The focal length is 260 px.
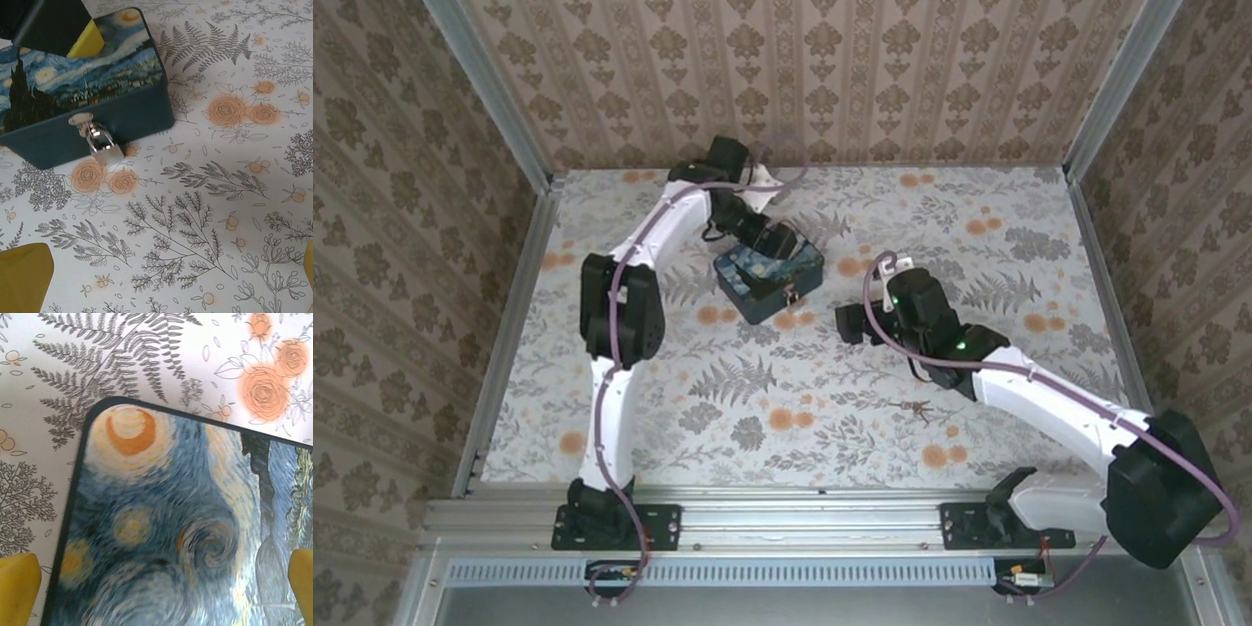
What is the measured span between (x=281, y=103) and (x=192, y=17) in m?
0.20

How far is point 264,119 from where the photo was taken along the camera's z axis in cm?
27.6

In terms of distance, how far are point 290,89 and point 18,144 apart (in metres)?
0.30

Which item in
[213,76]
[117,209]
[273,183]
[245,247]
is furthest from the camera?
[213,76]

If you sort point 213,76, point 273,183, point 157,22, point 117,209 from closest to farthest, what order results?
point 273,183, point 117,209, point 213,76, point 157,22

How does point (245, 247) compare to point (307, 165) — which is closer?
point (245, 247)

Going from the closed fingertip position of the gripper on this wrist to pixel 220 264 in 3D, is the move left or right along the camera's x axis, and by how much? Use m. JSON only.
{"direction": "right", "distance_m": 0.049}

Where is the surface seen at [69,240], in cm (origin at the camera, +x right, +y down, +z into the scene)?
(-8.6, 8.4, 26.0)

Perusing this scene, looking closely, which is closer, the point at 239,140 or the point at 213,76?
the point at 239,140

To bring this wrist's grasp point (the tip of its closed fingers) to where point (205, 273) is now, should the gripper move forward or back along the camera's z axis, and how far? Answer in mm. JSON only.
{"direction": "forward", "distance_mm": 128}

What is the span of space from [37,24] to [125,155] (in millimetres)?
150

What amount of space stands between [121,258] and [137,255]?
0.050ft

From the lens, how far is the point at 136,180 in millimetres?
274

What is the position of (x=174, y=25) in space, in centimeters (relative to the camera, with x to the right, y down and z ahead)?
(2.7, -19.4, 37.5)

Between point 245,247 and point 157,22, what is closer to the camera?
point 245,247

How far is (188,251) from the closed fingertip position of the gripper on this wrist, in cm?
14.9

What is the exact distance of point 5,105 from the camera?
0.25 meters

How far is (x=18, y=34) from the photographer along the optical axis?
7.28 inches

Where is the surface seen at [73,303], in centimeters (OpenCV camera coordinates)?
(-7.4, 13.2, 23.3)

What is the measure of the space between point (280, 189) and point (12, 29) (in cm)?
26.0

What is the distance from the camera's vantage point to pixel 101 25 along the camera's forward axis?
0.28m

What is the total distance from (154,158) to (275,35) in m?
0.24

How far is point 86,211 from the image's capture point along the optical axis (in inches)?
10.64

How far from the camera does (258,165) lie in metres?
0.25

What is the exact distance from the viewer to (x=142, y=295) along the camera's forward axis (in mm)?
224

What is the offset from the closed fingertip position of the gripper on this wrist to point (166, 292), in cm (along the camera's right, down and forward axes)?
(0.1, 8.3, 12.7)

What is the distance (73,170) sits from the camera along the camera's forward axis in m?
0.30
